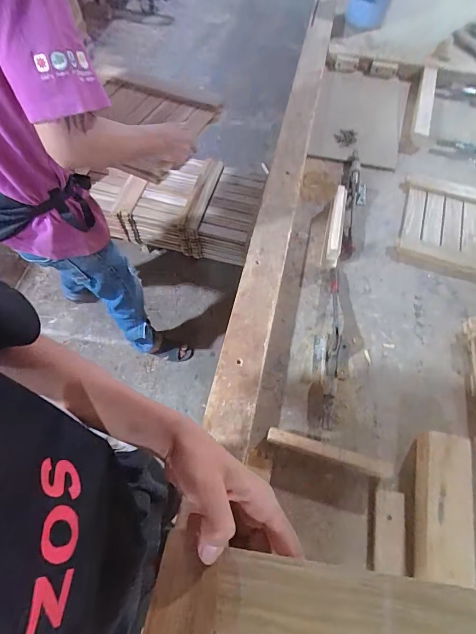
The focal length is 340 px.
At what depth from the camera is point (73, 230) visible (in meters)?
0.807

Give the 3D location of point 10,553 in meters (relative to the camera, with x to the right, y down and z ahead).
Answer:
(-0.121, 0.125, 0.181)

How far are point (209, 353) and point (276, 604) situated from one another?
132.7 centimetres

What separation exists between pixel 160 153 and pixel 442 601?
2.693 feet

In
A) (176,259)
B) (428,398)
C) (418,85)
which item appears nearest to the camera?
(428,398)

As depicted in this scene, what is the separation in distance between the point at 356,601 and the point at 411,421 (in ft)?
1.848

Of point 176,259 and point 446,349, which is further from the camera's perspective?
point 176,259

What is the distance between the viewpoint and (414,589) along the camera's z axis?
21.8 cm

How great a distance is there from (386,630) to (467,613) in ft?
0.166

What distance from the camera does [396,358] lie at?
0.766 metres

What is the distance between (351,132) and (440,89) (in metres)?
0.402

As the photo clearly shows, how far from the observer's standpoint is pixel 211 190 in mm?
1613

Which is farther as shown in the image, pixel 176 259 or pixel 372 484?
pixel 176 259

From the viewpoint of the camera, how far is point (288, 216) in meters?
0.885

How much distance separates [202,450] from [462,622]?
195 millimetres

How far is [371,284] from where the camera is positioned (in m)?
0.858

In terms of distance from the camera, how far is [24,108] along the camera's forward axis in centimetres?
54.3

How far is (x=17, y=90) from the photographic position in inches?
20.59

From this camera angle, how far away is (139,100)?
97.4 centimetres

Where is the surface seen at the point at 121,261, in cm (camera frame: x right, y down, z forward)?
(-34.2, -16.5, 100.4)

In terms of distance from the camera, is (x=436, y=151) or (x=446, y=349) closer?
(x=446, y=349)

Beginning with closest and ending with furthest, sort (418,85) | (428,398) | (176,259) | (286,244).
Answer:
1. (428,398)
2. (286,244)
3. (418,85)
4. (176,259)

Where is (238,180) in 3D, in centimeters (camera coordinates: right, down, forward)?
(0.1, -65.9, 164.1)
